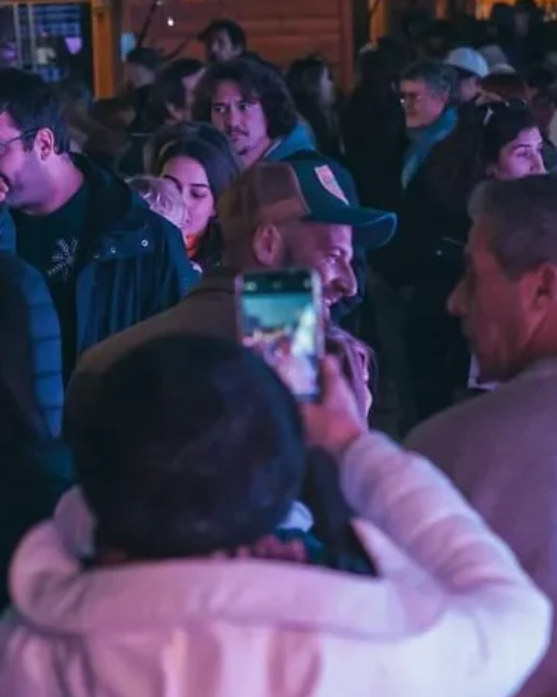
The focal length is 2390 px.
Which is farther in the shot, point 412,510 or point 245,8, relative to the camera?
point 245,8

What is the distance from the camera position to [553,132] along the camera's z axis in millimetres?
12035

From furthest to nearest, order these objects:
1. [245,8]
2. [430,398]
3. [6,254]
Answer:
[245,8]
[430,398]
[6,254]

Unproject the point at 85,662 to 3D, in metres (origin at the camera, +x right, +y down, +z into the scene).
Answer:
(-0.21, 0.34, 2.61)

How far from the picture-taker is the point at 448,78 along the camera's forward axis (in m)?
10.0

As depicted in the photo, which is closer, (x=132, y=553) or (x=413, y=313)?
(x=132, y=553)

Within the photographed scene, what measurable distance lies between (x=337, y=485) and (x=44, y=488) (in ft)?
3.31

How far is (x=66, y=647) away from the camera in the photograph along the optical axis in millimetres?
2643

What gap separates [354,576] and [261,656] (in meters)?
0.16

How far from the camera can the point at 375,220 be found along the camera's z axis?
4784 millimetres

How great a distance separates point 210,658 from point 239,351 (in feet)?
1.16

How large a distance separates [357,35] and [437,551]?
18.7m

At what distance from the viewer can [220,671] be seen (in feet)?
8.28

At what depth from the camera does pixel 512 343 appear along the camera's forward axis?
3486mm

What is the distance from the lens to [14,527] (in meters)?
3.83

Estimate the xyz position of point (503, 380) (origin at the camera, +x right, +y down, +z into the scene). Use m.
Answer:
(0.33, 0.05, 3.54)

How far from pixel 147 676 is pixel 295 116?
6.20 meters

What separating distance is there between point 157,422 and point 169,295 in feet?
12.3

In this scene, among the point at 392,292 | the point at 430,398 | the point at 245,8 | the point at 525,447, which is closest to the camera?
the point at 525,447

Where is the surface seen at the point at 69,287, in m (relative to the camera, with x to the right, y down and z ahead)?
(-0.54, -0.16, 6.17)

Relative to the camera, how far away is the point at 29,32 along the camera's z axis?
52.8 ft

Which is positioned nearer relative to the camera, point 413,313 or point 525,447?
point 525,447

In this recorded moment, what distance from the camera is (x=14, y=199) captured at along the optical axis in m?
6.31
